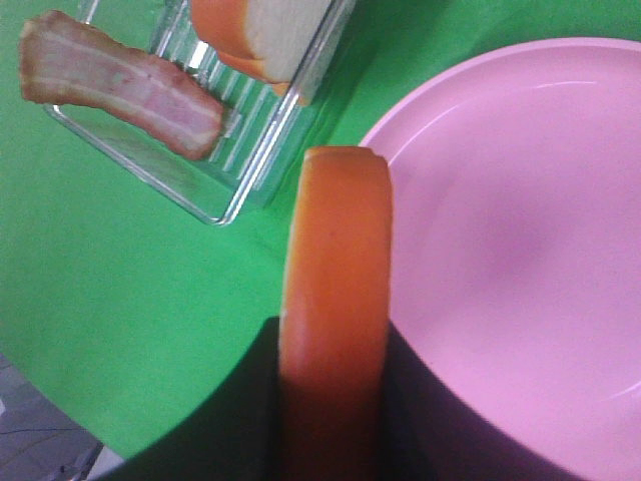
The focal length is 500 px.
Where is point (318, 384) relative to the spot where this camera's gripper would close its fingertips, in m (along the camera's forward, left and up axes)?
(-0.033, 0.000, 0.003)

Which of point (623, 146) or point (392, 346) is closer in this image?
point (392, 346)

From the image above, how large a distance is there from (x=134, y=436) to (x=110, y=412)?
0.074 ft

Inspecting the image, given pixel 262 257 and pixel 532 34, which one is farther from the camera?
pixel 262 257

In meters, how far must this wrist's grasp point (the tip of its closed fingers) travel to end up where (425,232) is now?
0.138

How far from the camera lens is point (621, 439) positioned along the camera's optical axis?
0.721 feet

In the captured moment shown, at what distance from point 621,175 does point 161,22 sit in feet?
0.831

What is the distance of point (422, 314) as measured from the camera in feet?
0.815

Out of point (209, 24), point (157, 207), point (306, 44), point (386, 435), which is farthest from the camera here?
point (157, 207)

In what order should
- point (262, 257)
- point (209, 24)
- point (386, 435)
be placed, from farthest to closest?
point (262, 257), point (209, 24), point (386, 435)

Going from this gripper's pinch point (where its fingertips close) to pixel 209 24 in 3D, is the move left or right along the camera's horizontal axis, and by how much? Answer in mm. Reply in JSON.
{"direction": "left", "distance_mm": 34}

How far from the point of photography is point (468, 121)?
0.235 metres

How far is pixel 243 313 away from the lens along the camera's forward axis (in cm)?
28.7

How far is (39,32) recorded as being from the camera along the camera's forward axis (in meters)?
0.231

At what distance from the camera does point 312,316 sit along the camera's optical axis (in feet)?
0.295

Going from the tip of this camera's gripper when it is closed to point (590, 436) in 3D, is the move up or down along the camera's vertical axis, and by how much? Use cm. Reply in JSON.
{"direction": "down", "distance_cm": 6.3}

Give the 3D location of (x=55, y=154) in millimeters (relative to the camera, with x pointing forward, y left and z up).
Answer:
(329, 172, 44)

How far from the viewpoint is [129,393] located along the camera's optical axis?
0.319 metres

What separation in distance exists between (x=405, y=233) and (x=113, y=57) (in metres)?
0.181

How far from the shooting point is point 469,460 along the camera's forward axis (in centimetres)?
6.6

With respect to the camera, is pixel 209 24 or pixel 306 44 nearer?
pixel 209 24

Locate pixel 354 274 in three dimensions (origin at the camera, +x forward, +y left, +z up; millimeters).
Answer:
(91, -6, -9)

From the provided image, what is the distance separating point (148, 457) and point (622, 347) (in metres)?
0.219

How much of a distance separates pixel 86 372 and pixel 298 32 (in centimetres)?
26.2

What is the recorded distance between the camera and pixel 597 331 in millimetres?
223

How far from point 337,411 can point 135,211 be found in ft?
0.833

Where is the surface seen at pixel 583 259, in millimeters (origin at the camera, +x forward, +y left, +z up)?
(224, -116, -16)
